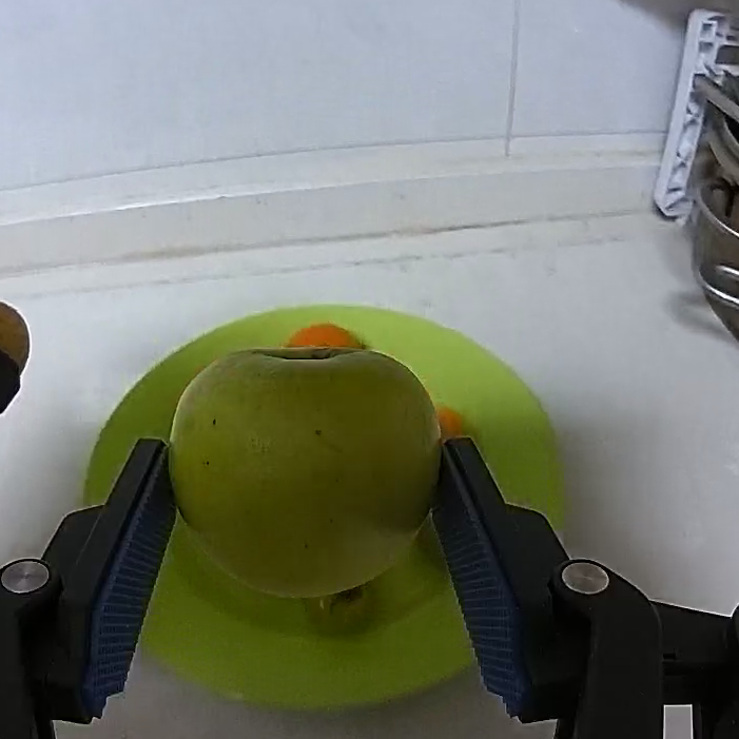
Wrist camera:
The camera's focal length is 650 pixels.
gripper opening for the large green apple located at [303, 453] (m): 0.047
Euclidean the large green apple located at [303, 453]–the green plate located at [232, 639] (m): 0.174
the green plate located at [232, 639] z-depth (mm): 228
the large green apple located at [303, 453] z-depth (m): 0.101
